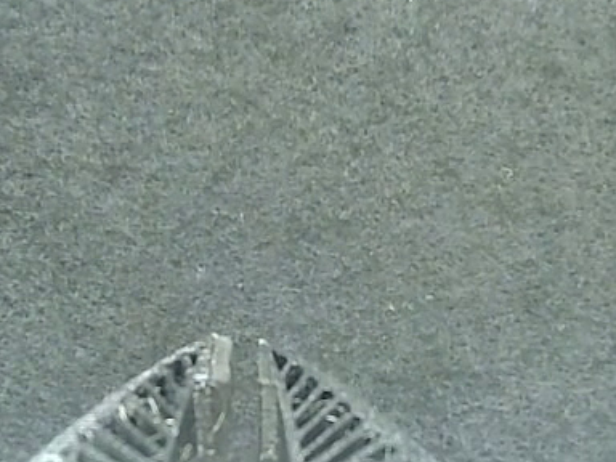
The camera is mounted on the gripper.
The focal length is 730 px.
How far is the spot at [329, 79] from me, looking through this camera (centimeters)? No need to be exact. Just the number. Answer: 16
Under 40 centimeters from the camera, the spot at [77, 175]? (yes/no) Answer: Yes.
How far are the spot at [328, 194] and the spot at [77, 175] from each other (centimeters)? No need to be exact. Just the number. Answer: 5
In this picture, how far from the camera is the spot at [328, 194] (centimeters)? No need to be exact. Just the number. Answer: 15
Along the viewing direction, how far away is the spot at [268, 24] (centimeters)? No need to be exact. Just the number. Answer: 16
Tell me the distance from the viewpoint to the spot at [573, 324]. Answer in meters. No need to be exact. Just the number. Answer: 0.15
